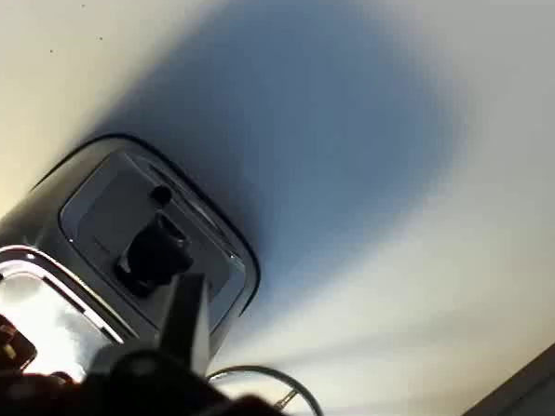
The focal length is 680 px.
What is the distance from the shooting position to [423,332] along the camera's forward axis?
20.95 inches

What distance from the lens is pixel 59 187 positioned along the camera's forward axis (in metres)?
0.441

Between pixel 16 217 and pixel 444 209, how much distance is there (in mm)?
294

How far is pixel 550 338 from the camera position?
20.34 inches

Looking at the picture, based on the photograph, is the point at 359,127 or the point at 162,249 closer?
the point at 162,249

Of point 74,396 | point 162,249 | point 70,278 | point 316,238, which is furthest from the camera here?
point 316,238

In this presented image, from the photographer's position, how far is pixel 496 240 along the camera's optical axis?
1.644ft

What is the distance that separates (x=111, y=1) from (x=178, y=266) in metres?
0.202

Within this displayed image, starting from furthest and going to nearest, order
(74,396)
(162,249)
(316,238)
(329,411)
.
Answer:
1. (329,411)
2. (316,238)
3. (162,249)
4. (74,396)

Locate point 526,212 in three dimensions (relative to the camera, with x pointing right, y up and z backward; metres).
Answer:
(0.178, -0.004, -0.491)

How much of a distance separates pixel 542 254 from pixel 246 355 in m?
0.244

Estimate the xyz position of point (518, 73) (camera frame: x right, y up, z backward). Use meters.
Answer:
(0.161, 0.090, -0.464)

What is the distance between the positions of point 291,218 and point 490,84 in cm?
17.0

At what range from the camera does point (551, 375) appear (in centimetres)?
49.6

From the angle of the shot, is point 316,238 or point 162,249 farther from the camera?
point 316,238

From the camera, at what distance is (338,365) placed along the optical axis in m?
0.553

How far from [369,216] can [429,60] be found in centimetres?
12.0

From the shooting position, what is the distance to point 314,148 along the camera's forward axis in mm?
501

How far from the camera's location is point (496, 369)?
53.1 centimetres

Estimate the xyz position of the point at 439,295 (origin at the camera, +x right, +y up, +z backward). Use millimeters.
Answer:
(123, -67, -520)

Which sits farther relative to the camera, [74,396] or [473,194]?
[473,194]

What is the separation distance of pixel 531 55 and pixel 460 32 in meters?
0.049

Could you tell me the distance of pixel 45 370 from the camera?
38.5 centimetres
